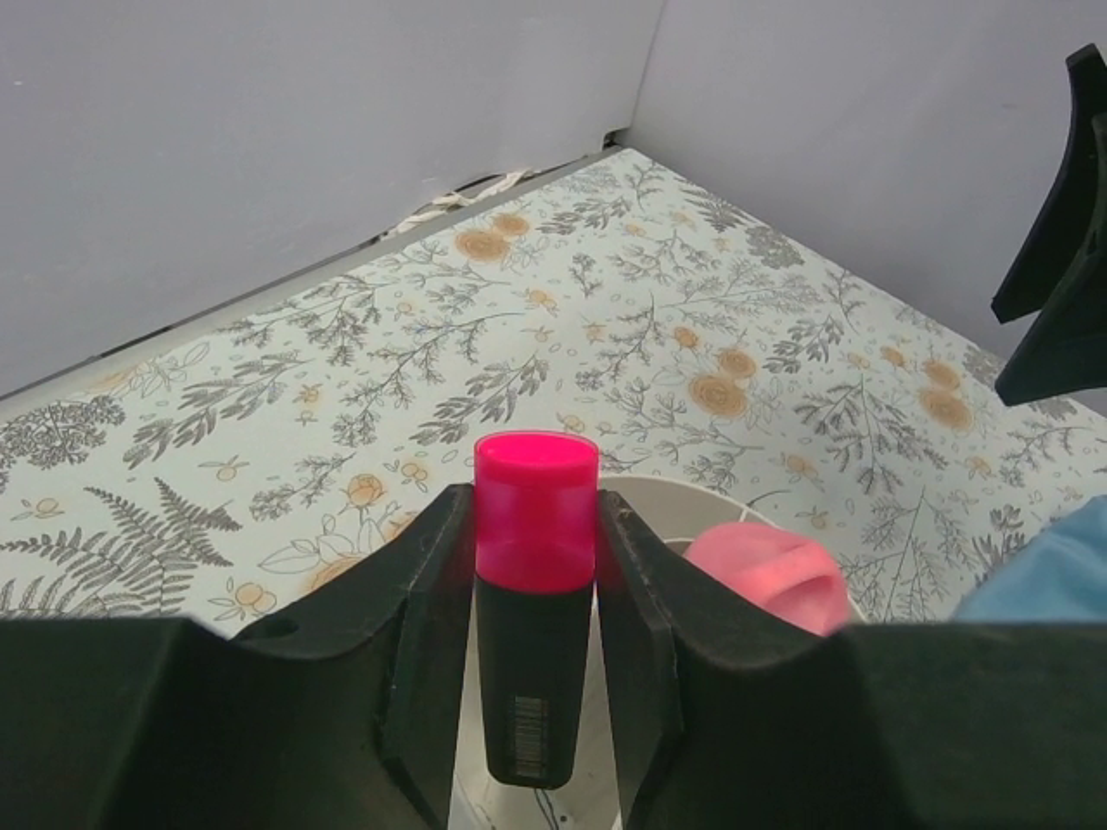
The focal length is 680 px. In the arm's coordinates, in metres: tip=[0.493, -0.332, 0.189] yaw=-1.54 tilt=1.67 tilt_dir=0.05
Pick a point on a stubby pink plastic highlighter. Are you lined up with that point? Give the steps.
Stubby pink plastic highlighter: at (537, 476)
Going straight down, the gripper lands at: (533, 503)
Offset right in the image ≈ -0.003 m
Offset up in the image ≈ -0.009 m, after correcting for the viewing angle (in raw pixels, the point is above the landing spot)
Image right, in the arm's axes = (cos(yaw), sin(yaw)) = (cos(-1.54), sin(-1.54)) = (0.031, -1.000)
Image up, in the arm's axes = (-sin(yaw), cos(yaw)) = (1.000, 0.031)
Move = offset right · image right + offset up · image up = -0.003 · (0.031, -1.000) + (-0.009) · (1.000, 0.031) = (-0.009, 0.003) m
New position = tip + move = (0.493, -0.332) + (-0.009, 0.003) = (0.484, -0.329) m
Distance to move = √((-0.009)² + 0.003²) = 0.009 m
Lined up (within 0.02 m)? 0.009 < 0.02, so yes
